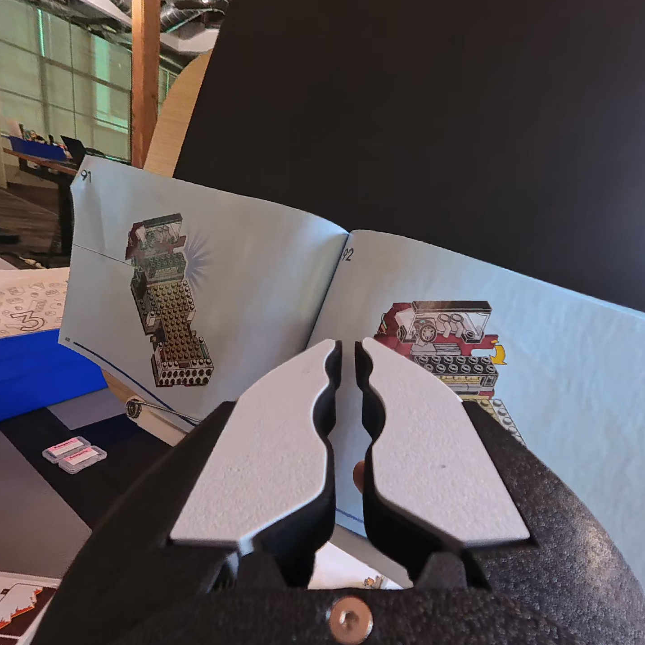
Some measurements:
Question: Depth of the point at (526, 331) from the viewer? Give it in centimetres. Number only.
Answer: 14.0

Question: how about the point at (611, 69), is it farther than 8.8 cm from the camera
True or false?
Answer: true

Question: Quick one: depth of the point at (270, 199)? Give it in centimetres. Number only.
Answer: 21.3

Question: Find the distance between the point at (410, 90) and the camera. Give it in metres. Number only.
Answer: 0.188

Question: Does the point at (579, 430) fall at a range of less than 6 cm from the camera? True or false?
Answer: false

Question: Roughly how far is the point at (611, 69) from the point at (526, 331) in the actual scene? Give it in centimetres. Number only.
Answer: 11.3

